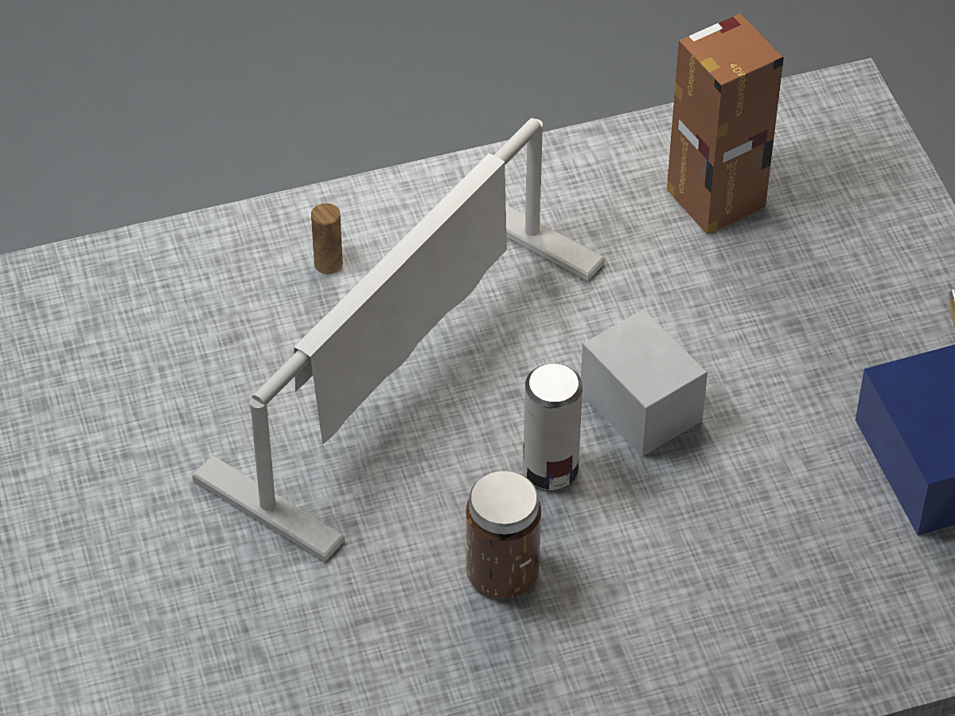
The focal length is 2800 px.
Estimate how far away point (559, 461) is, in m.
2.63
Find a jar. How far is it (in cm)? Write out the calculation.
Location: (503, 535)
Opposite edges: (466, 534), (539, 534)
Span in pixels = 539 - 466 = 73 px
Physical span ≈ 6.6 cm
Depth = focal length * physical span / span in pixels = 2800 * 6.6 / 73 = 253.2 cm
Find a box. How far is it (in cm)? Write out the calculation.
Location: (643, 382)
Opposite edges: (598, 335), (687, 428)
Span in pixels = sqrt((687 - 598)^2 + (428 - 335)^2) = 129 px
Physical span ≈ 12.6 cm
Depth = focal length * physical span / span in pixels = 2800 * 12.6 / 129 = 273.5 cm
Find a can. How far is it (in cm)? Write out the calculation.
Location: (551, 426)
Opposite edges: (523, 425), (580, 427)
Span in pixels = sqrt((580 - 523)^2 + (427 - 425)^2) = 57 px
Physical span ≈ 5.2 cm
Depth = focal length * physical span / span in pixels = 2800 * 5.2 / 57 = 255.4 cm
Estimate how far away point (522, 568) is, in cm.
255.2
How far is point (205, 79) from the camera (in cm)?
413.8
